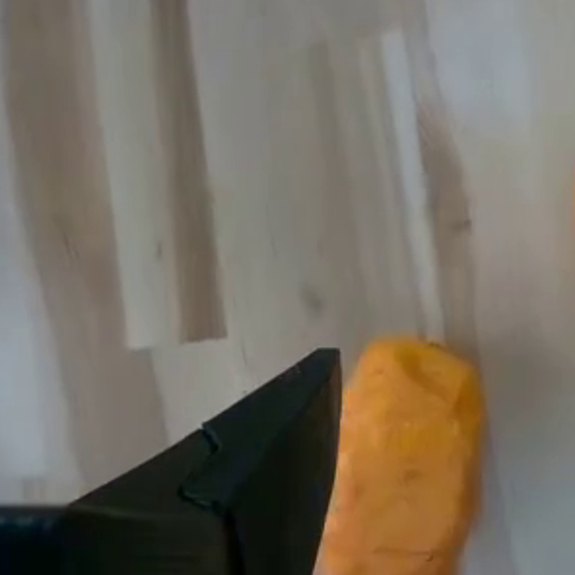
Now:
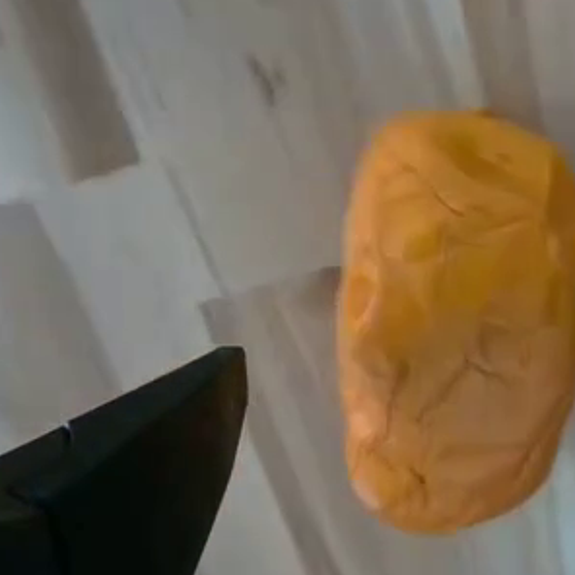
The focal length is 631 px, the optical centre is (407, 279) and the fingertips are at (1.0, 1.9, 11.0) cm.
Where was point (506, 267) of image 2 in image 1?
[425, 435]
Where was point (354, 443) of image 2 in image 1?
[323, 537]
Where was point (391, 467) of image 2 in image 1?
[343, 557]
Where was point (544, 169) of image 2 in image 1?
[458, 382]
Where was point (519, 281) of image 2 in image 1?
[432, 445]
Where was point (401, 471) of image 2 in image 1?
[348, 560]
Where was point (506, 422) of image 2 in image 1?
[418, 537]
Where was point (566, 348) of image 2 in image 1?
[459, 492]
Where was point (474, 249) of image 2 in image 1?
[409, 423]
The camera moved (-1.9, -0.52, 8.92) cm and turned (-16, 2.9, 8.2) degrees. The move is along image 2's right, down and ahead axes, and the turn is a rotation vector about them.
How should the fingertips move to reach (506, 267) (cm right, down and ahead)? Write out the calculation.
Match in image 1: (425, 435)
Lens distortion: small
With the camera's turn undone = (425, 435) rotated by (16, -2.9, -8.2) degrees = (402, 254)
Shift in x = 402 - 506 = -104 px
Pixels from centre = 402 - 407 = -5 px
Depth = (focal length * move right - pixels from centre * move ahead) / shift = (631 * (-1.9) - (-5) * 8.92) / (-104) = (-1198.9 - (-44.6)) / (-104) = -1154.3 / (-104) = 11.1 cm
Right of the camera = (x - centre x) * depth / focal length = (506 - 407) * 11.1 / 631 = 1.7 cm
Down from the camera = (y - centre y) * depth / focal length = (267 - 279) * 11.1 / 631 = -0.2 cm
Offset = (right, down, depth) - fingertips = (1.7, -0.2, 11.1) - (1.0, 1.9, 11.0) = (0.7, -2.1, 0.1) cm
Is that point where the fingertips would close? no
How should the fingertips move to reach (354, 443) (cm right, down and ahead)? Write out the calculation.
Match in image 1: (323, 537)
Lens distortion: small
With the camera's turn undone = (323, 537) rotated by (16, -2.9, -8.2) degrees = (321, 360)
Shift in y = 360 - 443 = -83 px
Pixels from centre = 360 - 279 = 81 px
Depth = (focal length * move down - pixels from centre * move ahead) / shift = (631 * (-0.52) - 81 * 8.92) / (-83) = (-328.12 - 722.52) / (-83) = -1050.64 / (-83) = 12.7 cm
Right of the camera = (x - centre x) * depth / focal length = (354 - 407) * 12.7 / 631 = -1.1 cm
Down from the camera = (y - centre y) * depth / focal length = (443 - 279) * 12.7 / 631 = 3.3 cm
Offset = (right, down, depth) - fingertips = (-1.1, 3.3, 12.7) - (1.0, 1.9, 11.0) = (-2.1, 1.4, 1.7) cm
Is that point where the fingertips would close? no
